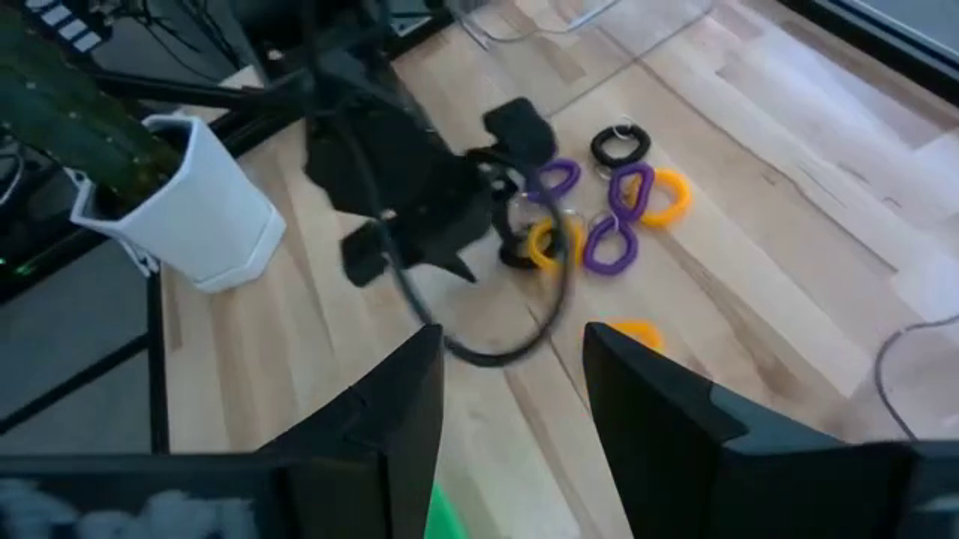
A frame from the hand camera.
- If a level laser beam moves downward across the image from its top, which of the purple keychain at (627, 214) or the black keychain at (618, 132) does it cross first?
1) the black keychain
2) the purple keychain
- 1) the black keychain
- If the photo were rotated 90 degrees clockwise, which would be further left: the purple keychain at (627, 214) or the black keychain at (618, 132)?
1) the black keychain
2) the purple keychain
- 2) the purple keychain
